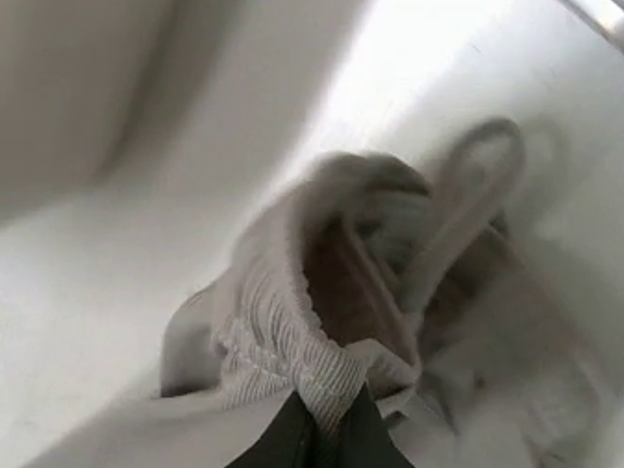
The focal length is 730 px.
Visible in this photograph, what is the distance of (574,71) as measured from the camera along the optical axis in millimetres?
250

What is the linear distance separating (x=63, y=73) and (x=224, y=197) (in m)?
0.091

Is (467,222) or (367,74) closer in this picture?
(467,222)

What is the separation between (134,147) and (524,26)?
0.559 ft

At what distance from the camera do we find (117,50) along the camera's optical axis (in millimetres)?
268

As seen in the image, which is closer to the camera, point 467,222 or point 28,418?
point 467,222

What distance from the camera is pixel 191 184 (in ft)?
1.052

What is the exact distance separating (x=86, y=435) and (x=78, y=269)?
0.097 m

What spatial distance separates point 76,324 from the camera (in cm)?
37.0

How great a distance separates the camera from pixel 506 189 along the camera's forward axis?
0.263 meters

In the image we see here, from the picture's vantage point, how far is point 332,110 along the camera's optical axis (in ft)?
0.942

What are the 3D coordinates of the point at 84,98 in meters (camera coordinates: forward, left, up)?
(0.264, 0.079, 0.046)

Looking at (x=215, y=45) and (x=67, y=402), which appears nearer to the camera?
(x=215, y=45)

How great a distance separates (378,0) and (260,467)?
21.1cm

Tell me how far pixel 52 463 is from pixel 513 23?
330 mm

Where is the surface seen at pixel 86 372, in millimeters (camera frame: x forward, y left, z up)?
(377, 116, -72)

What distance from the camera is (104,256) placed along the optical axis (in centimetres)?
35.1

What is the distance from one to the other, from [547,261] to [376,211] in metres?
0.084

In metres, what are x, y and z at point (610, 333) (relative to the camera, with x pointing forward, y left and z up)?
(0.268, -0.114, -0.038)

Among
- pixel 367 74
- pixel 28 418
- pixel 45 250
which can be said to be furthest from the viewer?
pixel 28 418

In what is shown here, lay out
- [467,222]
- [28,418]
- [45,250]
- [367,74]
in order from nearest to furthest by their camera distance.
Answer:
[467,222] < [367,74] < [45,250] < [28,418]

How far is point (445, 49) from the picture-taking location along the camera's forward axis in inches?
10.42

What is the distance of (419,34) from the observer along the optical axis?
0.875 ft
